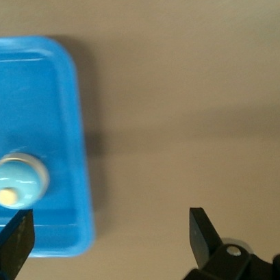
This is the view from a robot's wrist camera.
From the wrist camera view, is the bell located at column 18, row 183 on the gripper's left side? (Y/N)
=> Y
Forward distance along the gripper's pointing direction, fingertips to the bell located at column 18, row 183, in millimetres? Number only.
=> 121
